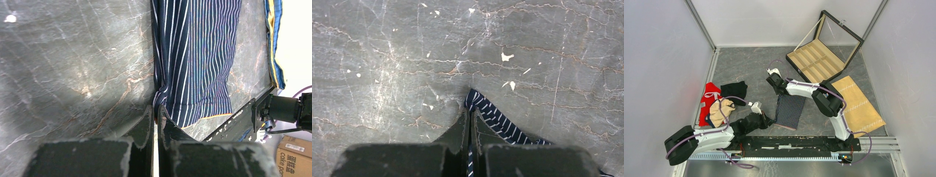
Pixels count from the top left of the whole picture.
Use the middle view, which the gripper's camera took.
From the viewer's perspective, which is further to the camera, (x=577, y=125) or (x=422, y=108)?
(x=577, y=125)

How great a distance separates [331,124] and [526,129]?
0.167 meters

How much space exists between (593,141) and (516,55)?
0.123 m

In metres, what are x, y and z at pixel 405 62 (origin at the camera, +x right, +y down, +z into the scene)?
(-0.049, -0.020, 0.141)

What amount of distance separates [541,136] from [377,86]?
0.500ft

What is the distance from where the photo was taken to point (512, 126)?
161 millimetres

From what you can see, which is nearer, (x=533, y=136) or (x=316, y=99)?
(x=316, y=99)

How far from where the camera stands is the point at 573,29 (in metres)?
0.150

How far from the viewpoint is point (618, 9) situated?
0.151 metres

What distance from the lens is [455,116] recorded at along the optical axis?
0.154m

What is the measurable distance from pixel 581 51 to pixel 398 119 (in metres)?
0.169

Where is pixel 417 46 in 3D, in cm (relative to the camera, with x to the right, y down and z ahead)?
(-3.9, -3.3, 13.9)

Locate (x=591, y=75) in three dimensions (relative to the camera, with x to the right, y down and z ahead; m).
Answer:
(0.114, -0.012, 0.161)

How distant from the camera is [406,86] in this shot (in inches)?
5.69

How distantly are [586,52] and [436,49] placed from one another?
0.132 metres

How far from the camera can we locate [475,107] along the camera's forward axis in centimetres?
14.8

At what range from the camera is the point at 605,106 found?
170mm

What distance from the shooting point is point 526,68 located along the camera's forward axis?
0.153 m

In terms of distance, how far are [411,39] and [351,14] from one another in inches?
1.73

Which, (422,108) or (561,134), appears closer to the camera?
(422,108)

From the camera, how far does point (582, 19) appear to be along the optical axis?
149 mm
